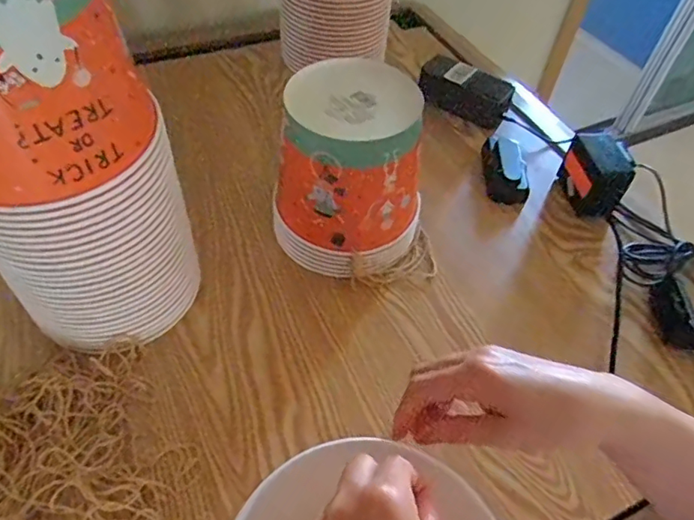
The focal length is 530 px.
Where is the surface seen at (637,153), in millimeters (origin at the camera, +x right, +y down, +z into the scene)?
(1242, -457, 2251)

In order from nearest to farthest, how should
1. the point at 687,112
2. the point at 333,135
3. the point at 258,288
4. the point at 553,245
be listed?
1. the point at 333,135
2. the point at 258,288
3. the point at 553,245
4. the point at 687,112

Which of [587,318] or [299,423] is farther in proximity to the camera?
[587,318]

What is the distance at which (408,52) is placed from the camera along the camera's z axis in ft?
2.811

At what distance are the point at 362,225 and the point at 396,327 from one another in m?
0.109

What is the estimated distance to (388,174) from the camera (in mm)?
478

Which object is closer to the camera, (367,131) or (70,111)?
(70,111)

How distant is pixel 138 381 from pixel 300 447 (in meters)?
0.159

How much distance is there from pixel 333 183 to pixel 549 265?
28.6 centimetres

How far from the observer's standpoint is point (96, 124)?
1.117ft

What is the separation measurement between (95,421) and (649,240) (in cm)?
60.4

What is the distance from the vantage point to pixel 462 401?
1.080 feet

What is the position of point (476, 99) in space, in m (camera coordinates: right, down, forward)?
(0.179, -0.223, 0.730)

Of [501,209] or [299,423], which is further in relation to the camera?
[501,209]

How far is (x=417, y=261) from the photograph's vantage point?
586 millimetres

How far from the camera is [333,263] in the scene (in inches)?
22.28

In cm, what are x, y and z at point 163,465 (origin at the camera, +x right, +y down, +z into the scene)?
(-15.0, 16.8, 43.0)

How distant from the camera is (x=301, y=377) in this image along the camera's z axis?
49.7 centimetres

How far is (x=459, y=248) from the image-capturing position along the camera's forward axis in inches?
23.99

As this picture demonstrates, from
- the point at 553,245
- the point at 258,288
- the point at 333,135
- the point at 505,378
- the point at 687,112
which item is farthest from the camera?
the point at 687,112

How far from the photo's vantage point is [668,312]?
53.3 cm

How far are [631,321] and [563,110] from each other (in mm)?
1692

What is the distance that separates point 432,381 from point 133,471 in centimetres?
25.7
